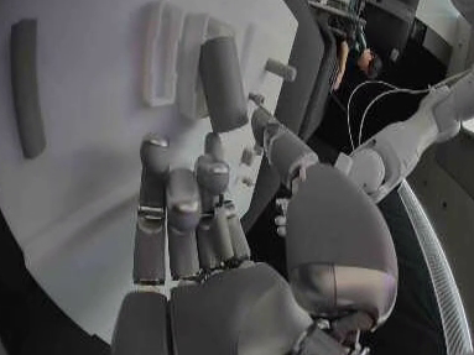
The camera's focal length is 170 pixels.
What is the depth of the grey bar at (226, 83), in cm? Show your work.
Real size ≈ 2.8 cm
Opposite edges: (203, 88), (241, 80)
Apparent size = √((241 − 203)² + (88 − 80)²) = 39 px
Depth = focal length × real size / apparent size = 170 × 2.8 / 39 = 12.2 cm
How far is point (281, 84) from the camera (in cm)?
31.1
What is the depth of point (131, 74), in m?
0.082
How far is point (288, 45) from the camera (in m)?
0.269
